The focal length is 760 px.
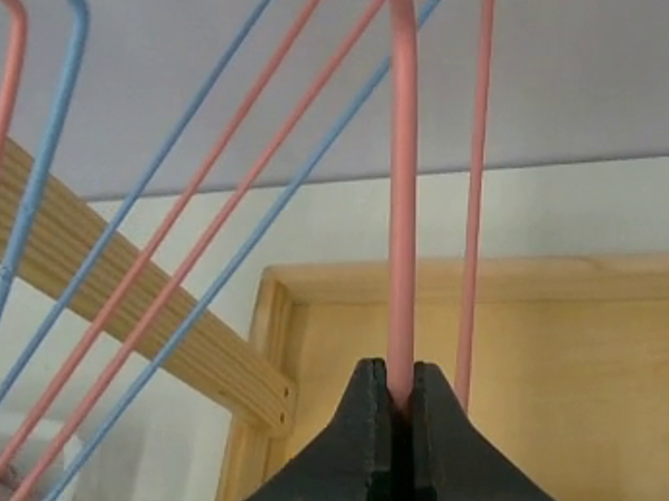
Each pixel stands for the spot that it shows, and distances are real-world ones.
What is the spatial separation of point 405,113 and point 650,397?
0.503 meters

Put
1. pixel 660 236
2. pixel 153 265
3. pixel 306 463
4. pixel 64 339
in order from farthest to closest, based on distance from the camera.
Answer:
pixel 64 339, pixel 660 236, pixel 153 265, pixel 306 463

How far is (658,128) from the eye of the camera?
24.98 inches

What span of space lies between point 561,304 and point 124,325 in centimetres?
35.7

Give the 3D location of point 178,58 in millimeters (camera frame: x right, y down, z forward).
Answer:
(-125, -155, 635)

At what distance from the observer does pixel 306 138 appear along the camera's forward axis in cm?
70.7

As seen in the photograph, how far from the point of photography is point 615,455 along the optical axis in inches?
21.14

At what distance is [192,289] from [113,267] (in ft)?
1.109

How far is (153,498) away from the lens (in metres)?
0.639

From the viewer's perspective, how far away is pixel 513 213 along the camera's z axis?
678 mm

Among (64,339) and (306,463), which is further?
(64,339)

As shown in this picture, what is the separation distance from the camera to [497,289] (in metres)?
0.613

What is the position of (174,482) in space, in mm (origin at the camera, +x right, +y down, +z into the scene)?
(-132, 194, 641)

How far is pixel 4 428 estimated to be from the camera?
59.8cm

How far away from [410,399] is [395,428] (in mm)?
11

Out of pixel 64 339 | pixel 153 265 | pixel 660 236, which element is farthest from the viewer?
pixel 64 339

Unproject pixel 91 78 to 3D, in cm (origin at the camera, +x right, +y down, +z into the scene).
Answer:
(-20.3, -14.5, 66.8)

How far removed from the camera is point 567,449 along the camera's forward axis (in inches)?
21.68

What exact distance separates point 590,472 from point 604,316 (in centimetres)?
12.9

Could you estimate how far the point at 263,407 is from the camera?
1.907 ft

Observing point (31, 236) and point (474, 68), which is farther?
point (474, 68)

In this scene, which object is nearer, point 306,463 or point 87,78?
point 306,463

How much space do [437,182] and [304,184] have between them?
0.137 meters
